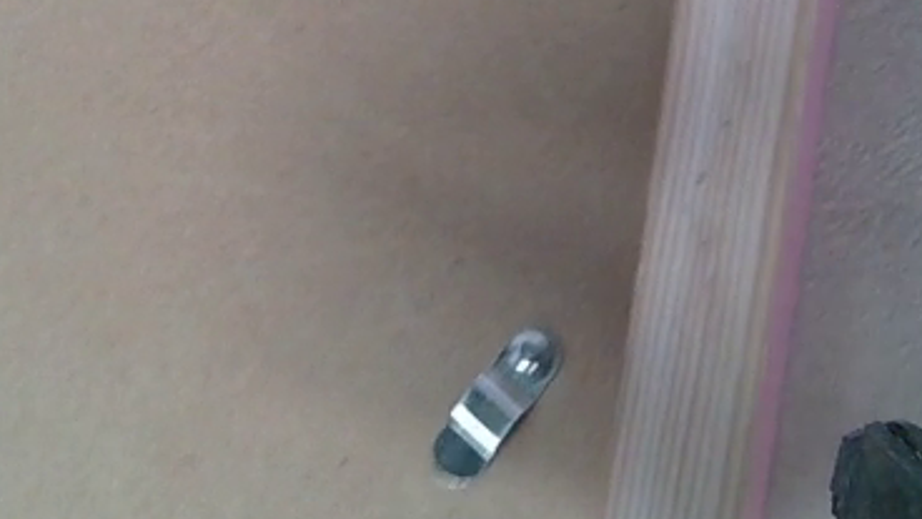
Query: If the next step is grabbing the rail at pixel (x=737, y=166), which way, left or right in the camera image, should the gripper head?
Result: right
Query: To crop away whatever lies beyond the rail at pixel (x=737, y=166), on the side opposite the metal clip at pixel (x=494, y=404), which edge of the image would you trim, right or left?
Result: right
